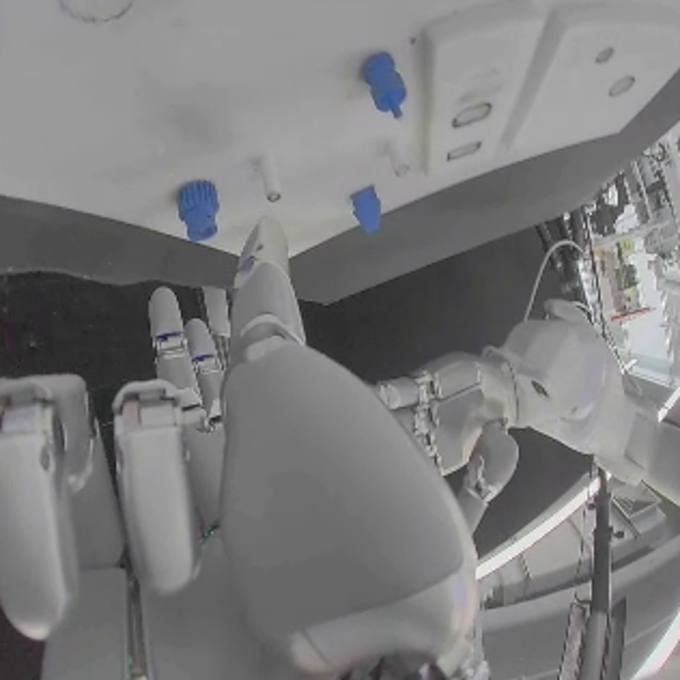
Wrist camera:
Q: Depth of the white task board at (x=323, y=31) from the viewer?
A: 0.082 m
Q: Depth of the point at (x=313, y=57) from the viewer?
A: 0.091 m
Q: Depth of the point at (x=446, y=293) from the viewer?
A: 0.895 m
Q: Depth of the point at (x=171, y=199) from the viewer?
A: 0.132 m
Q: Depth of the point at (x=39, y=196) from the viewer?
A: 0.076 m
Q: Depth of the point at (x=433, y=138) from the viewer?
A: 0.157 m
